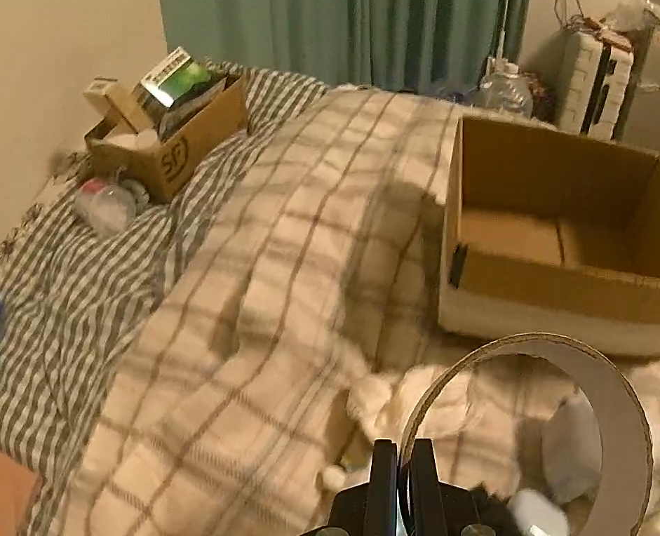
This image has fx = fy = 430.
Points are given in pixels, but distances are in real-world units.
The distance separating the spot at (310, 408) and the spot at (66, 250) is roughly 42.5 centimetres.
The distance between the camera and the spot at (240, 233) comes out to 37.7 centimetres.
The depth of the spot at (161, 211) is 52.9 centimetres.
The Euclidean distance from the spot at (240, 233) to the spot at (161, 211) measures 21.1 centimetres.
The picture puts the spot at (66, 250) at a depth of 49.5 centimetres.
